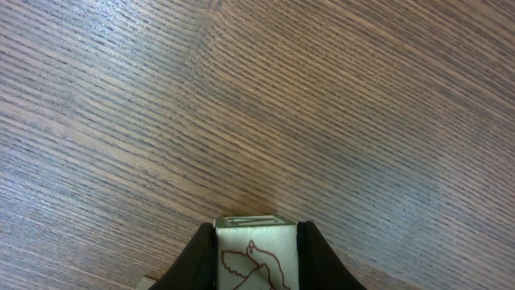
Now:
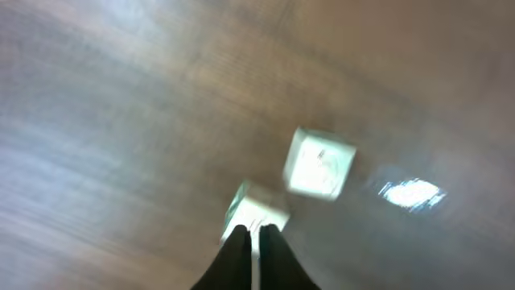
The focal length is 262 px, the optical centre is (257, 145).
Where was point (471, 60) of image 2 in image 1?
[450, 106]
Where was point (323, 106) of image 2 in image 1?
[254, 168]
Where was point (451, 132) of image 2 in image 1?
[429, 200]
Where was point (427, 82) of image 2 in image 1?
[395, 135]
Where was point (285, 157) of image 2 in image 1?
hidden
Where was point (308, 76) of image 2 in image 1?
[231, 127]
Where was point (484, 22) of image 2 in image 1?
[464, 59]
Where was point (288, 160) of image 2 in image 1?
hidden
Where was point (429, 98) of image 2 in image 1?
[399, 156]
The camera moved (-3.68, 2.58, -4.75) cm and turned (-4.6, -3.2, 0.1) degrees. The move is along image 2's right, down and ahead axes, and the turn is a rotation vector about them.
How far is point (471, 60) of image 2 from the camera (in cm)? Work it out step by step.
In image 1: (450, 106)
Lens distortion: small
With the camera's turn undone = (450, 106) rotated by (4.6, 3.2, -0.1) degrees = (477, 82)
Parallax in y = 82 - 60 = 22 px
Pixels from centre = 82 - 145 = -63 px
Depth = (focal length × move down - pixels from centre × move ahead) / parallax = (262 × 2.58 - (-63) × (-4.75)) / 22 = (675.96 - 299.25) / 22 = 376.71 / 22 = 17.1 cm
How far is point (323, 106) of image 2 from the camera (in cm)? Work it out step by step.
In image 1: (254, 168)
Lens distortion: small
With the camera's turn undone = (254, 168) rotated by (4.6, 3.2, -0.1) degrees = (269, 147)
Parallax in x = 269 - 323 = -54 px
Pixels from centre = 269 - 257 = 12 px
Depth = (focal length × move right - pixels from centre × move ahead) / parallax = (262 × (-3.68) - 12 × (-4.75)) / (-54) = (-964.16 - (-57)) / (-54) = -907.16 / (-54) = 16.8 cm
